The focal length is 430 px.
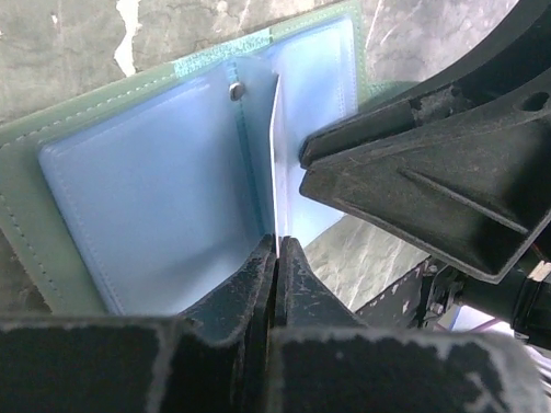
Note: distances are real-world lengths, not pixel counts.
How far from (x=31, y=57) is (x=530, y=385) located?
11.6 cm

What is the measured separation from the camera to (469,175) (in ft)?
0.482

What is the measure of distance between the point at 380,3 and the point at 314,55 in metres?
0.061

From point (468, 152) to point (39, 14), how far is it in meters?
0.131

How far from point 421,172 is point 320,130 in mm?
52

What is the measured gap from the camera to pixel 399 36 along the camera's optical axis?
0.225 metres

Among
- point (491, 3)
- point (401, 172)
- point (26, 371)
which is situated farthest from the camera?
point (491, 3)

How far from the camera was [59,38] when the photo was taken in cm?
10.6

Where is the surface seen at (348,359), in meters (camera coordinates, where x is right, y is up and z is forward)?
(0.006, -0.012, 0.032)

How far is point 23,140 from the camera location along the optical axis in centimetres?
10.5

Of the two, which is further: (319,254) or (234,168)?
(319,254)

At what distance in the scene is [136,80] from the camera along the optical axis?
123mm

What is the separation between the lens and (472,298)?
416mm

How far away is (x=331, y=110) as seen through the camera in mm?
186

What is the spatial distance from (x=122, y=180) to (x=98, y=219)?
0.012 meters

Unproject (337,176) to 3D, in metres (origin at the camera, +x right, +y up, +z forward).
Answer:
(0.023, 0.011, 0.153)

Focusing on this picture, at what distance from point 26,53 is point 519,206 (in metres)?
0.155

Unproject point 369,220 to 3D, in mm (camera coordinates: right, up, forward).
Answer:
(36, -5, 161)

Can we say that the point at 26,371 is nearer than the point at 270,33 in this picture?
Yes

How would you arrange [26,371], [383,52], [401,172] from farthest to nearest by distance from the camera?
1. [383,52]
2. [401,172]
3. [26,371]

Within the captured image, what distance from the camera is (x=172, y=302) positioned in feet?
0.483

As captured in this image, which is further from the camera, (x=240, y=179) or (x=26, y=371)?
(x=240, y=179)

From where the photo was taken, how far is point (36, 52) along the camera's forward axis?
10.4 centimetres
